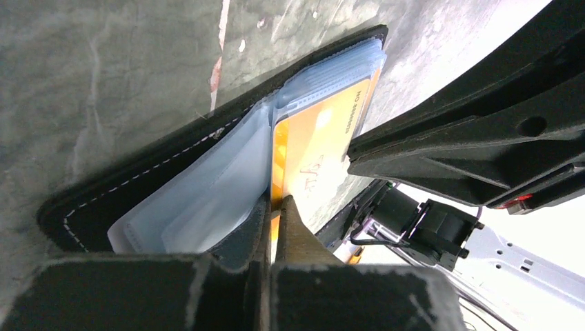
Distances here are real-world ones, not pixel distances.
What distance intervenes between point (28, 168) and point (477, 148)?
166 millimetres

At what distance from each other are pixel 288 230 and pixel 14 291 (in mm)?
72

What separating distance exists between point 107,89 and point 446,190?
164 millimetres

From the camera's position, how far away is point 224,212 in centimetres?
11.1

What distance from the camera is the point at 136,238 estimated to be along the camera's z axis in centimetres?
8.4

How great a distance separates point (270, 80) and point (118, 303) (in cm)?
9.0

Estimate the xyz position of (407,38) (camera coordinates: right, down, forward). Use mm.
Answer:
(81, -90, 208)

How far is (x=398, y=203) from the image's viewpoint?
1.482ft

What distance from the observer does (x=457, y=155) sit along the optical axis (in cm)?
14.6

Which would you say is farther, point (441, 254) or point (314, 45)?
point (441, 254)

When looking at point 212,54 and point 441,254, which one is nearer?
point 212,54

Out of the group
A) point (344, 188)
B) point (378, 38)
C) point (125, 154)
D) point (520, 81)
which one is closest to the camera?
point (125, 154)

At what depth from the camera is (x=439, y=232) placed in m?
0.408

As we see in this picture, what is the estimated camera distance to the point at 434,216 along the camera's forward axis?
1.386 ft

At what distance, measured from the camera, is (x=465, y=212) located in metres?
0.416

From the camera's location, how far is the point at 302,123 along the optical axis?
0.114 metres

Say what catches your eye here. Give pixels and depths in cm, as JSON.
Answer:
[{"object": "card holder", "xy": [124, 192], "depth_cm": 7.9}, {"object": "thin orange-yellow plastic card", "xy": [319, 141], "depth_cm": 13.3}]

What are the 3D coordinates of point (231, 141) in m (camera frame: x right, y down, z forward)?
(-0.020, -0.009, 0.100)
